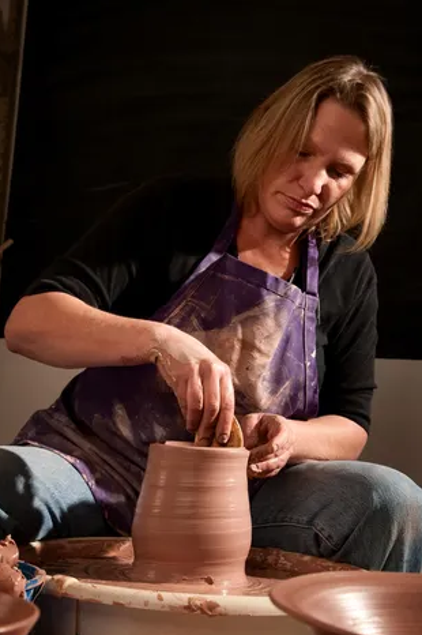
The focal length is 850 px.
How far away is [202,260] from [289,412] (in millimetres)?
351

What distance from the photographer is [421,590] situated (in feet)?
2.10

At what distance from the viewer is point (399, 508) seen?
1.41m

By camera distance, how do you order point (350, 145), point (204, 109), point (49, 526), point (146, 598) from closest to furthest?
1. point (146, 598)
2. point (49, 526)
3. point (350, 145)
4. point (204, 109)

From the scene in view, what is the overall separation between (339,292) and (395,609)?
3.97 ft

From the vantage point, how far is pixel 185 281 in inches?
66.4

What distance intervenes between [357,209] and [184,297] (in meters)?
0.49

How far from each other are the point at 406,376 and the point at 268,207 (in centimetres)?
113

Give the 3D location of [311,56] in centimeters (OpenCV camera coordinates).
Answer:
(33, -85, 279)

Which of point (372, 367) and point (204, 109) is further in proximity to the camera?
point (204, 109)

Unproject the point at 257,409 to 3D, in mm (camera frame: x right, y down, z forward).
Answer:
(92, 180, 1668)

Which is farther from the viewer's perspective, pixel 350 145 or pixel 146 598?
pixel 350 145

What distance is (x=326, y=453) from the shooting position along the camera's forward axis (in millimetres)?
1665

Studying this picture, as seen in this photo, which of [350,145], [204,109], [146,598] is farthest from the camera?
[204,109]

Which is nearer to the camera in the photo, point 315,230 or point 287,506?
point 287,506

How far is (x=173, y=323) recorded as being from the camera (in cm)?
167

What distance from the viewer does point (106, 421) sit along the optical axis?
161 cm

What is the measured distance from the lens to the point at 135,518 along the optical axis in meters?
1.29

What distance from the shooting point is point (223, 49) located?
9.32ft

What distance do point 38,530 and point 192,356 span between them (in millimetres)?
407

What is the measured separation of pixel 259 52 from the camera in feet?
9.25

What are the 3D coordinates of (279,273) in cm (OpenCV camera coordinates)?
(14, -9, 177)

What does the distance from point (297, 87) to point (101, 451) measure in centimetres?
83
